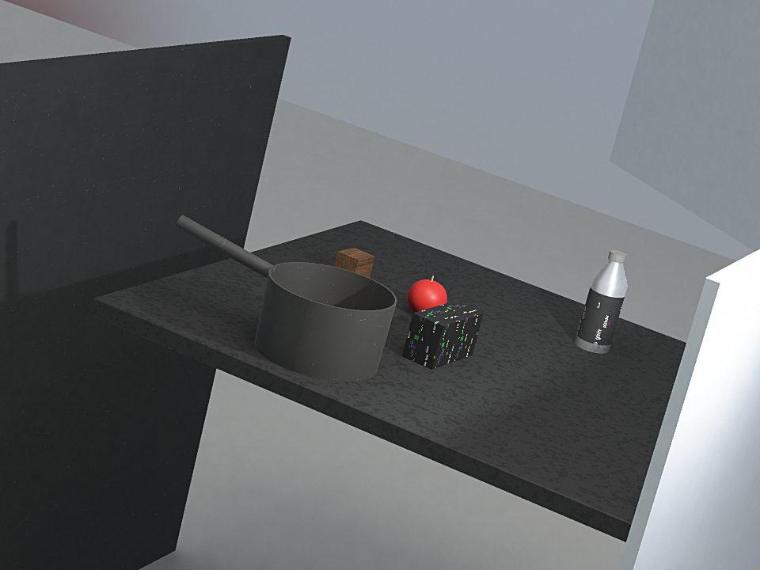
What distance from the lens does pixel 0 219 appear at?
10.203ft

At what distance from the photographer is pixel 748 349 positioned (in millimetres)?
2795

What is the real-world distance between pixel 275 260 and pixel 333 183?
395.2 cm

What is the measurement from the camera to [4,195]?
309.6cm

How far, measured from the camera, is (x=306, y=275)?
301.5 centimetres

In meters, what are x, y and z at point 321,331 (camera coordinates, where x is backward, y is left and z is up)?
(-2.847, 0.087, -0.068)

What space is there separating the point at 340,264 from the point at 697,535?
81.1 centimetres

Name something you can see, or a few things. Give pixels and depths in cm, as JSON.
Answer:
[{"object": "bottle", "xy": [603, 305], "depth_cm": 328.1}, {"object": "pot", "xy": [310, 324], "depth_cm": 284.6}]

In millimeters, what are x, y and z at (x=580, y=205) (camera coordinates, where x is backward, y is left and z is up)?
(-7910, -822, 326)

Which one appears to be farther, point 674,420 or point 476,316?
point 476,316

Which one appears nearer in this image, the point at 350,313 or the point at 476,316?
the point at 350,313

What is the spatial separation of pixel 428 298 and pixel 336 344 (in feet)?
1.349

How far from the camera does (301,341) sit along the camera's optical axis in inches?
112.47

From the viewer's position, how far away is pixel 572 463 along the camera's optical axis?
278.7cm

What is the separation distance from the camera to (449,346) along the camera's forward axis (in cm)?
304.9

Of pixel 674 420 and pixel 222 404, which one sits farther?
pixel 222 404

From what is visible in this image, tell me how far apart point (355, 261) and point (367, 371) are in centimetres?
46.5

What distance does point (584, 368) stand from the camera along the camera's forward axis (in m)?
3.212
